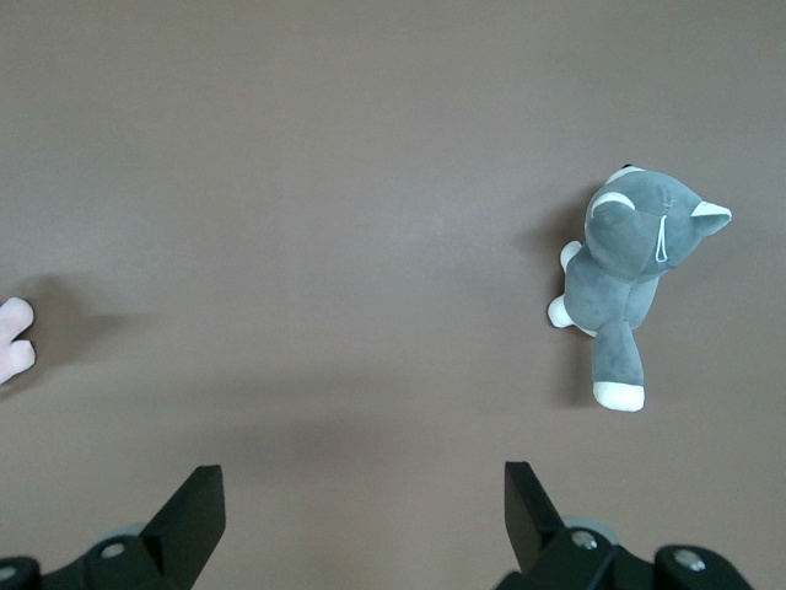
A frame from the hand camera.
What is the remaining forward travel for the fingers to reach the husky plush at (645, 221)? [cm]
31.6cm
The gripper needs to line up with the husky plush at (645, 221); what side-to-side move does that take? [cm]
right by 26.1cm
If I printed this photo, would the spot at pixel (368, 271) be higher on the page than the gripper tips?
yes
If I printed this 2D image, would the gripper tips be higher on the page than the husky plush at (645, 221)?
no
